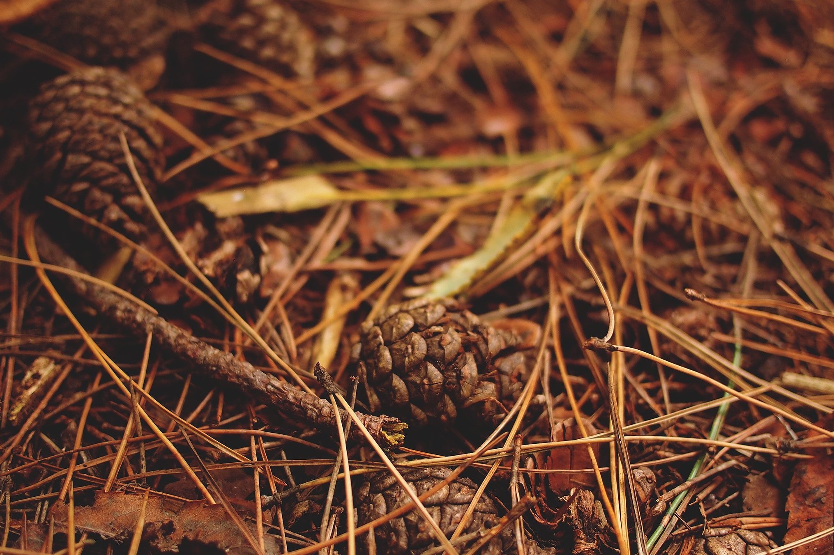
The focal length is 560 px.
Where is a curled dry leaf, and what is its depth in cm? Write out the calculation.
Position in the image: (160, 523)
Opposite edges: (51, 508), (279, 542)
Span in pixels = √((279 - 51)² + (542 - 508)²) = 231 px
Real span ≈ 5.2 cm
Depth = focal length · real span / span in pixels = 560 · 5.2 / 231 = 12.6 cm
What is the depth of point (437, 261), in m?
0.183
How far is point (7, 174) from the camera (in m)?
0.172
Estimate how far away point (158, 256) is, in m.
0.162
